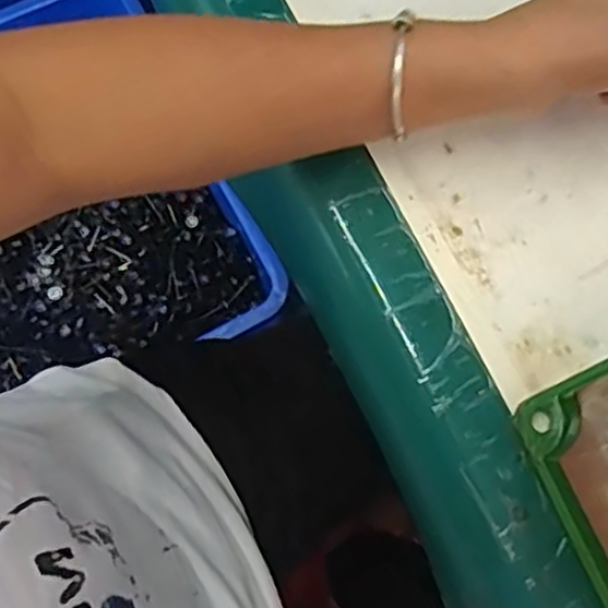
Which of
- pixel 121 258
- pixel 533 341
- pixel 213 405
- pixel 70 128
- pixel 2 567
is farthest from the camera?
pixel 121 258

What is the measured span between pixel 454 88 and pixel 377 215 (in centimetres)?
8.3

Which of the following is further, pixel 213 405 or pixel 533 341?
pixel 213 405

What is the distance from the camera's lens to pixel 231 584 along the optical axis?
440 mm

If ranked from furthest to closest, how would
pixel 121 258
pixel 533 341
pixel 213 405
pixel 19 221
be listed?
1. pixel 121 258
2. pixel 213 405
3. pixel 533 341
4. pixel 19 221

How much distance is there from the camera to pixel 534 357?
368 mm

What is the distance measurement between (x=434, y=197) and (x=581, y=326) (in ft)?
0.318

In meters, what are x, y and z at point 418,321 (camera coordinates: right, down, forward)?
(0.057, 0.008, 0.374)

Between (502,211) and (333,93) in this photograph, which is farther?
(502,211)

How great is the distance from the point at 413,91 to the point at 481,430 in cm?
16.1

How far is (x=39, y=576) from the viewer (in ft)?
0.854

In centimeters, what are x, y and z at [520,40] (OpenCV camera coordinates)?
(9.5, -11.6, 32.1)

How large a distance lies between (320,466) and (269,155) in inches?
13.55

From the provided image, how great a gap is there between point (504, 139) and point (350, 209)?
0.091m

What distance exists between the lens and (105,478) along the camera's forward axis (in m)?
0.407

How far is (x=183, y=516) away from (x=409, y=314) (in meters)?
0.172

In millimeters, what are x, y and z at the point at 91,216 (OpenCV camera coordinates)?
(-272, -115, 1005)

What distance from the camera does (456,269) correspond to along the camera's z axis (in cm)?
37.9

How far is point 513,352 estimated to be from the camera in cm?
37.0

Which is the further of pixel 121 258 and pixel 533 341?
pixel 121 258

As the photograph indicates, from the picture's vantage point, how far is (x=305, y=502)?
627 millimetres

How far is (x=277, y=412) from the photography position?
2.000 feet

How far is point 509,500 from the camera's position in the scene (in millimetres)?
357
